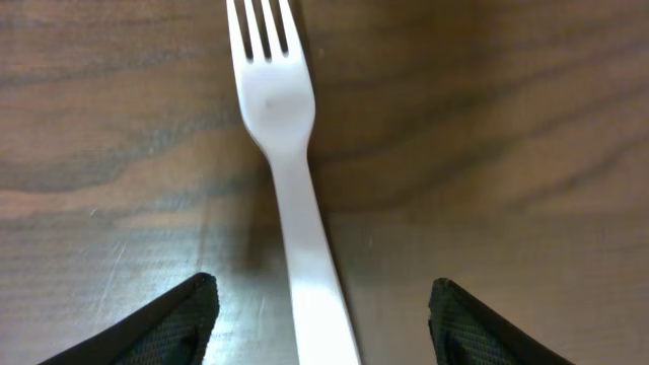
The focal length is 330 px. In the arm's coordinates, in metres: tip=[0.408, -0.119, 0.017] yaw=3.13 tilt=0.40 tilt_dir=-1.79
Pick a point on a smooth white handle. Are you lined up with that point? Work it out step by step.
Smooth white handle: pixel (320, 317)
Where the gripper would land: (315, 272)
Offset right in the picture ≈ 0.002 m
Offset up in the picture ≈ -0.018 m
Picture right, in the arm's axes = (cos(yaw), sin(yaw)) = (cos(3.13), sin(3.13)) = (-1.000, 0.012)
Picture up, in the arm's axes = (-sin(yaw), cos(yaw)) = (-0.012, -1.000)
Move = offset right * picture right + offset up * picture up = 0.002 * (-1.000, 0.012) + (-0.018) * (-0.012, -1.000) = (-0.002, 0.018) m
New position = tip + move = (0.408, -0.119) + (-0.002, 0.018) = (0.406, -0.101) m
Distance to move = sqrt((-0.002)^2 + 0.018^2) = 0.018 m
Lined up (within 0.02 m)? 0.018 < 0.02, so yes
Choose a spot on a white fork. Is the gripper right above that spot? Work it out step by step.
White fork: pixel (274, 81)
Where the gripper would land: (315, 272)
Offset right in the picture ≈ -0.015 m
Offset up in the picture ≈ 0.069 m
Picture right, in the arm's axes = (cos(yaw), sin(yaw)) = (cos(3.13), sin(3.13)) = (-1.000, 0.012)
Picture up, in the arm's axes = (-sin(yaw), cos(yaw)) = (-0.012, -1.000)
Move = offset right * picture right + offset up * picture up = -0.015 * (-1.000, 0.012) + 0.069 * (-0.012, -1.000) = (0.014, -0.069) m
New position = tip + move = (0.408, -0.119) + (0.014, -0.069) = (0.422, -0.188) m
Distance to move = sqrt(0.014^2 + (-0.069)^2) = 0.070 m
Lined up (within 0.02 m)? 0.070 >= 0.02, so no
